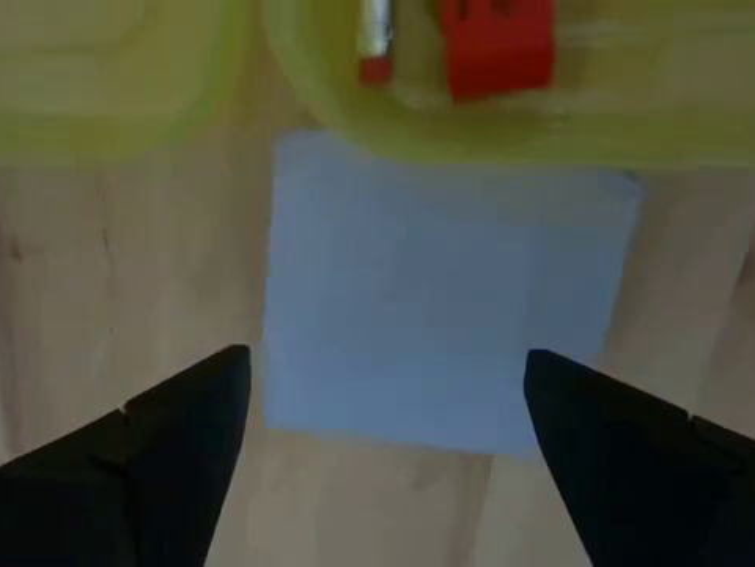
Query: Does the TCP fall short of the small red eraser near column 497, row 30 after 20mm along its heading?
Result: no
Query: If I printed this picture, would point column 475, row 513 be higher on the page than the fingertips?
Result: No.
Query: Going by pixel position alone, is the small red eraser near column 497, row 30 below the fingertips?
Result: No.
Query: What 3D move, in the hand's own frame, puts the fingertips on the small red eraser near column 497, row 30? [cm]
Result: It's 1.7cm right, 6.8cm up and 0.9cm forward in the gripper's frame.
